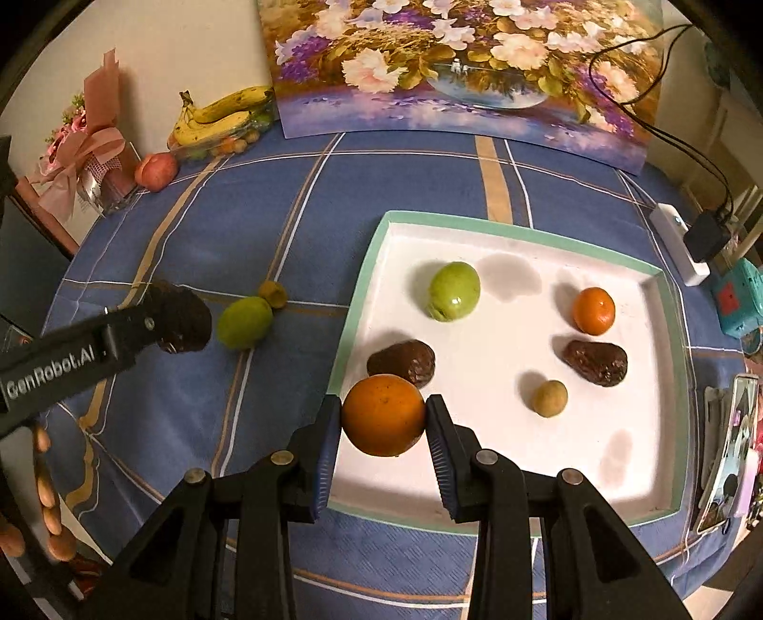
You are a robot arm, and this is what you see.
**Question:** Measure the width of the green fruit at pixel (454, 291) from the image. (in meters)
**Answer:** 0.038 m

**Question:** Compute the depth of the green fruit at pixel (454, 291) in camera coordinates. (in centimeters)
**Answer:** 19.5 cm

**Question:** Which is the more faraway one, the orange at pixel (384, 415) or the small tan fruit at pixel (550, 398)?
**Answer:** the small tan fruit

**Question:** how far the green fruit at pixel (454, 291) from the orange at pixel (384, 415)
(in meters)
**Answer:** 0.116 m

